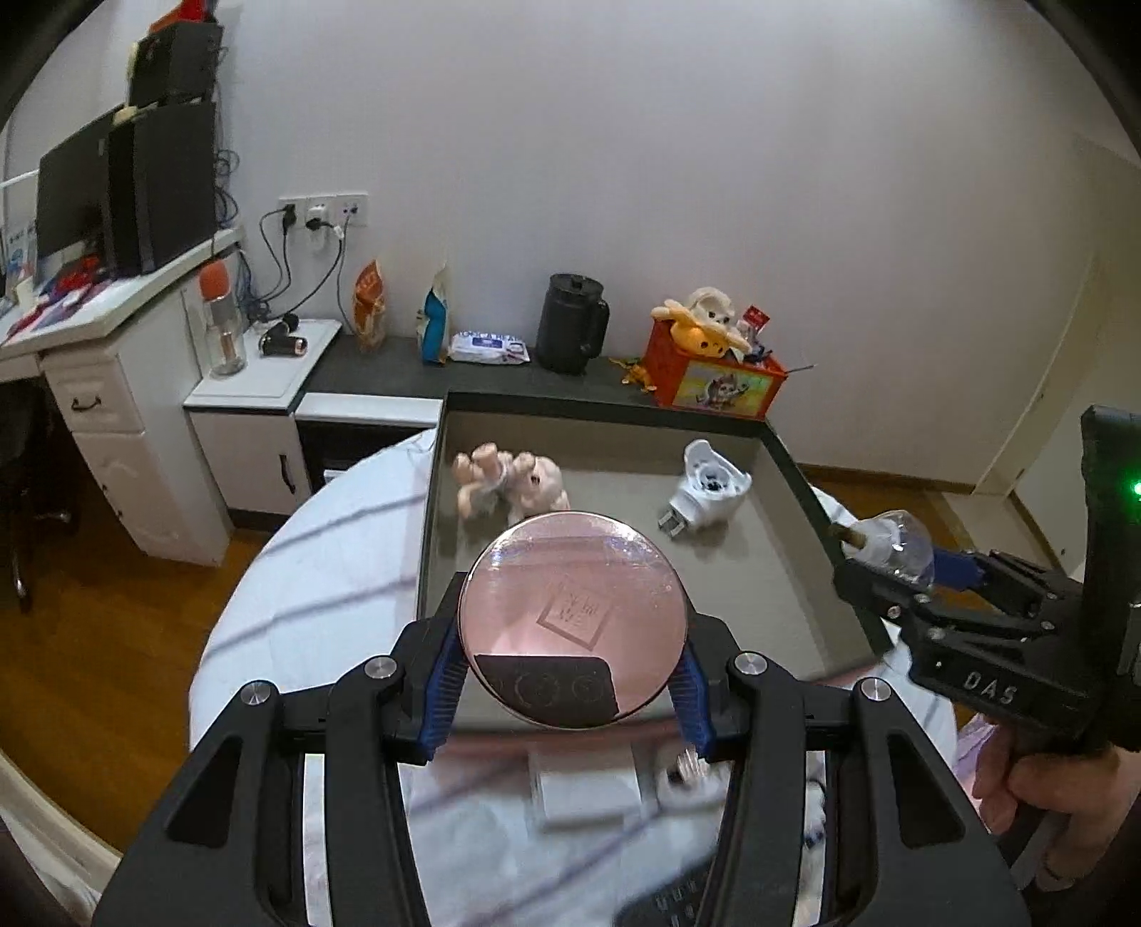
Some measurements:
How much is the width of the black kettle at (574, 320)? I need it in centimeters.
15.8 centimeters.

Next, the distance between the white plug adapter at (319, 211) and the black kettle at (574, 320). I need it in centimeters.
69.1 centimeters.

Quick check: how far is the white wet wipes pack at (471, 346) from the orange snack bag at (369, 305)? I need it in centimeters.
27.2 centimeters.

